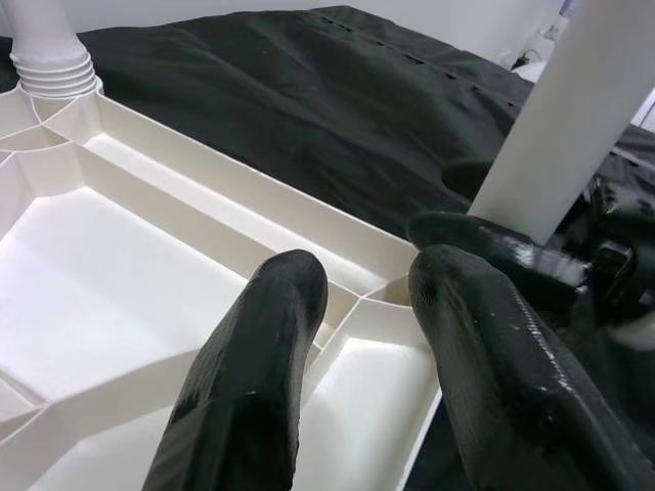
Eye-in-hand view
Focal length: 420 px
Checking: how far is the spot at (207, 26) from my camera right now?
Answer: The camera is 49.9 cm from the spot at (207, 26).
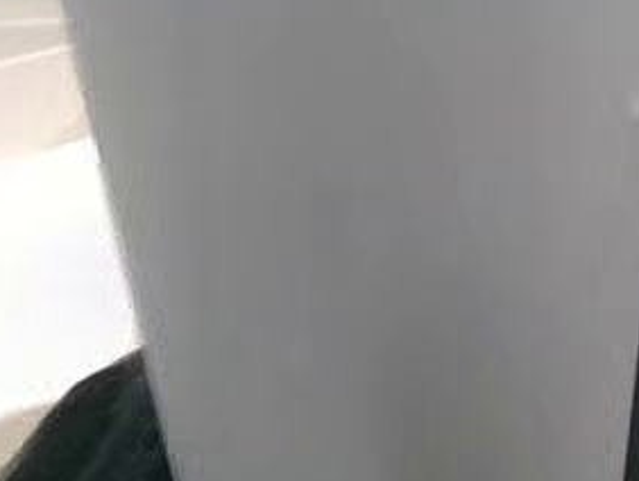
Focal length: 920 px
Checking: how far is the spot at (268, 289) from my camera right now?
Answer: The camera is 5.6 cm from the spot at (268, 289).
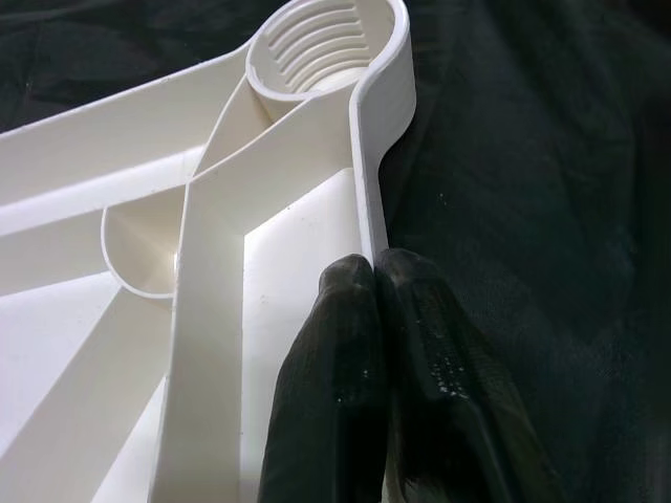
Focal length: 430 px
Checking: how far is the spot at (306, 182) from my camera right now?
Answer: The camera is 15.6 cm from the spot at (306, 182).
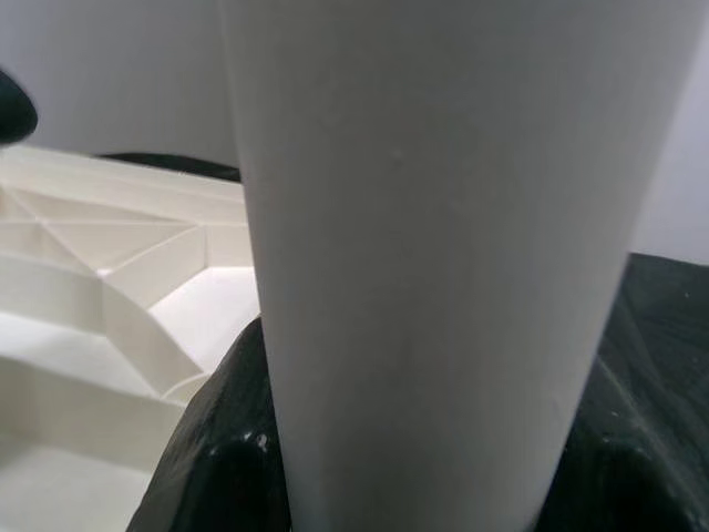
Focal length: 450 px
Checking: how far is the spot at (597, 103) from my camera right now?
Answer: The camera is 4.5 cm from the spot at (597, 103).
